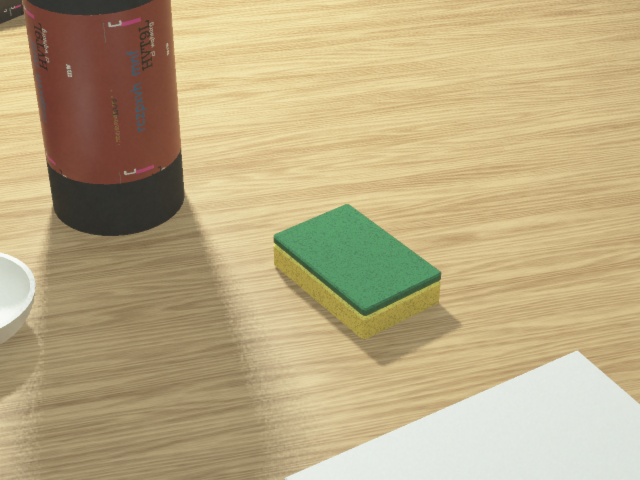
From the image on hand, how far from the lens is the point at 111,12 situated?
2.257ft

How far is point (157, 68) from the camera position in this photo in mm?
728

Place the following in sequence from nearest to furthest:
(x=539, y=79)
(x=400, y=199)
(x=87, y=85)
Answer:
(x=87, y=85), (x=400, y=199), (x=539, y=79)

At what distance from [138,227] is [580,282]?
0.282 metres

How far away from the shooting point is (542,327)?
0.706 meters

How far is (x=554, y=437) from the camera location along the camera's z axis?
0.535 m

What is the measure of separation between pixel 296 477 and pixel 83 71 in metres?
0.306

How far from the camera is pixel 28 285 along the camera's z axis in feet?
2.287

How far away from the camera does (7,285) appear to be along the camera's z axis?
71.3cm

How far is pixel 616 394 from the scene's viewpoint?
558mm

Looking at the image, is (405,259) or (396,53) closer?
(405,259)

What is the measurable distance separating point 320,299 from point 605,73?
374 mm

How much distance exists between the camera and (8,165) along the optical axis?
0.845 m

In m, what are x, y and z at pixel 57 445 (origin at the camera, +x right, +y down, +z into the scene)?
(-0.137, 0.107, 0.626)

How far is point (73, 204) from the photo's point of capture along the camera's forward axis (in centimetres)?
77.0

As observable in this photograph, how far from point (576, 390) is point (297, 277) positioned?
221 millimetres

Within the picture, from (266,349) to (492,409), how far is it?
177 millimetres

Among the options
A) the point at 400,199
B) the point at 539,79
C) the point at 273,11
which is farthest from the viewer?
the point at 273,11

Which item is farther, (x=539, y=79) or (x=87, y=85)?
(x=539, y=79)

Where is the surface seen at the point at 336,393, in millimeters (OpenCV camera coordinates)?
(9, 84, 659)

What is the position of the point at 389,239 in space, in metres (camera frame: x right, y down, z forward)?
(0.042, 0.000, 0.734)

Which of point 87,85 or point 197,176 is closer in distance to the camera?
point 87,85

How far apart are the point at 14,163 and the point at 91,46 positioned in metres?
0.181
